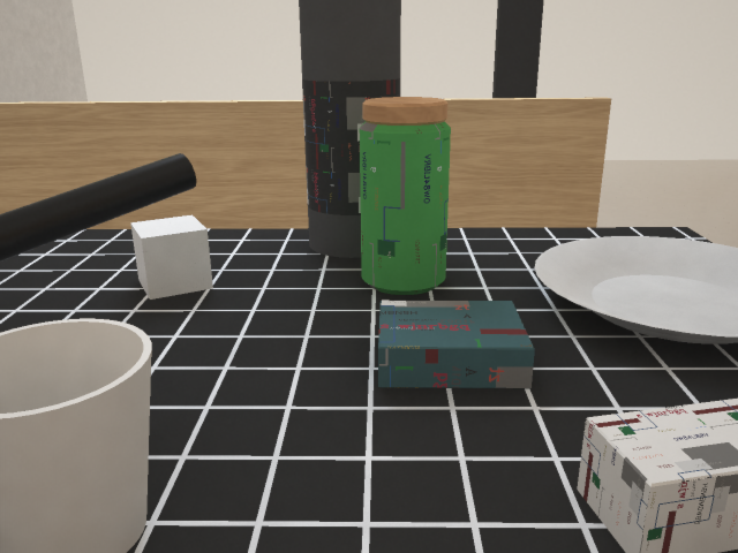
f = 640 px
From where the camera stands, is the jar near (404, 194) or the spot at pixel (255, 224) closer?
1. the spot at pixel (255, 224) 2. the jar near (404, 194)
2.

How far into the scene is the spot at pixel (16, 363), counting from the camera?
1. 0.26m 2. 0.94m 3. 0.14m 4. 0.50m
1.

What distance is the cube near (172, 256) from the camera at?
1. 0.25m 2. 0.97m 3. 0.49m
3.

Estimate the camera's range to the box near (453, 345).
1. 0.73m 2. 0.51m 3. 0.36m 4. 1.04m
3.

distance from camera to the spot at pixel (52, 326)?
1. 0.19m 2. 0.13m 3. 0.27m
3.

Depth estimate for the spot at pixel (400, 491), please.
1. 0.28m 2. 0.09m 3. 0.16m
1.

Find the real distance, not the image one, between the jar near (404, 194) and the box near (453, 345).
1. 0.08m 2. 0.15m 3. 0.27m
2.

